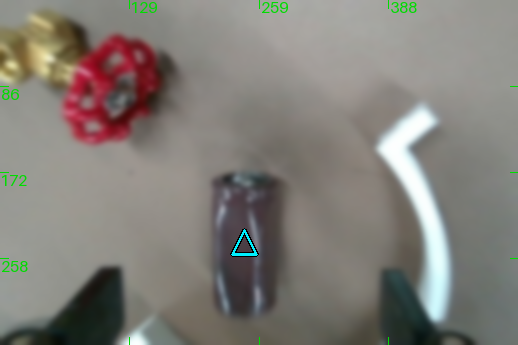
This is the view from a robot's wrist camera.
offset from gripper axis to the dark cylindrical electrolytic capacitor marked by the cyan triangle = left: 0.6 centimeters / up: 0.6 centimeters
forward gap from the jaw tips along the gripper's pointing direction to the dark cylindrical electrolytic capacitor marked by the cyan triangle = 3.7 centimeters
